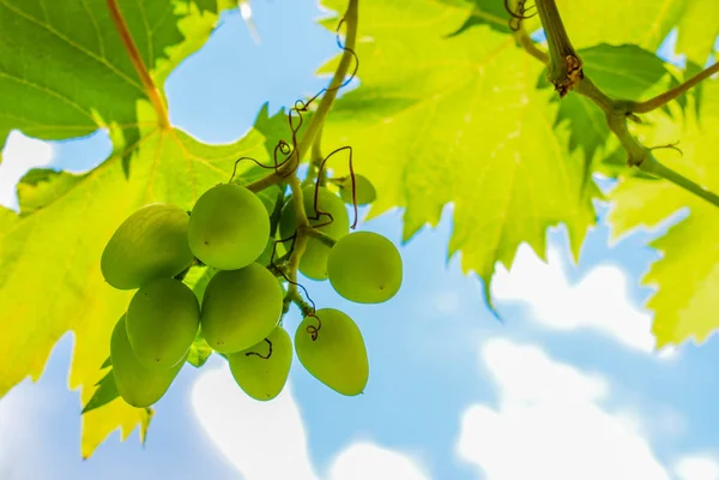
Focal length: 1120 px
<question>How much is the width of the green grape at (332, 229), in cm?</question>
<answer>1.7 centimeters</answer>
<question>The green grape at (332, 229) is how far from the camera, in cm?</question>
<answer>28.1 centimeters</answer>
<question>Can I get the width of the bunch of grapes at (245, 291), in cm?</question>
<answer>6.1 centimeters</answer>
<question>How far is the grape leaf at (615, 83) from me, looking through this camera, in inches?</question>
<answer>13.5 inches</answer>
